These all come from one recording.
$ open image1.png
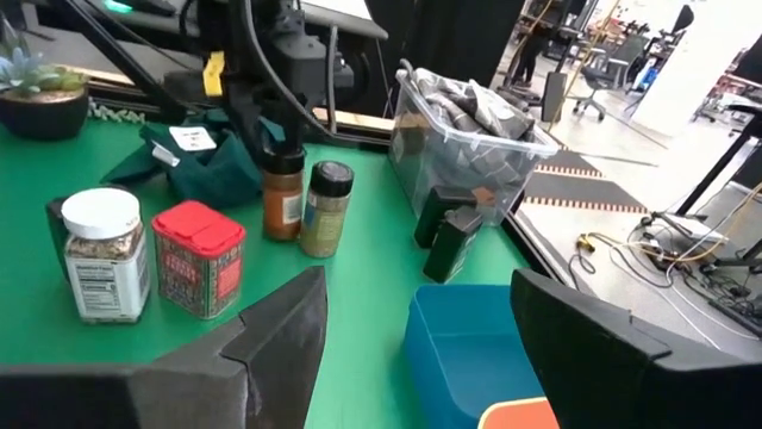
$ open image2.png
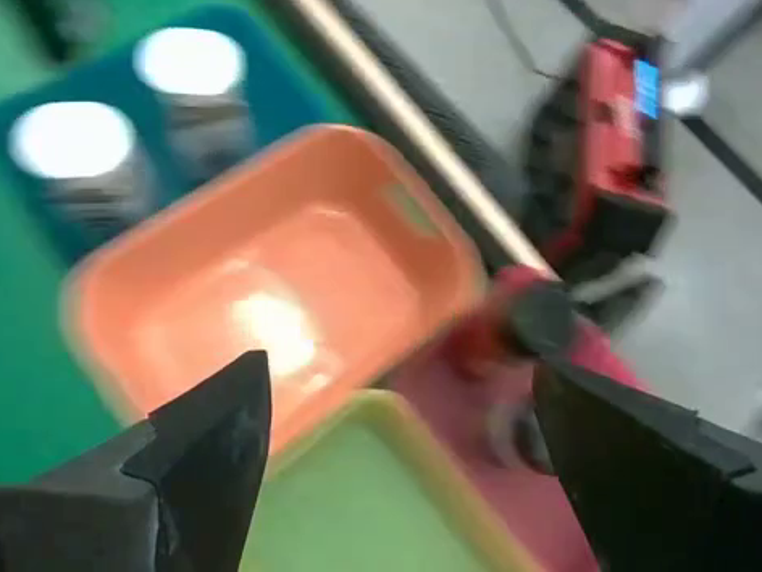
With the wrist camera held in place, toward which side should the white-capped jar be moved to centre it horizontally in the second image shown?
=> Right
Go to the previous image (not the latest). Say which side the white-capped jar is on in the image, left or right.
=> Left
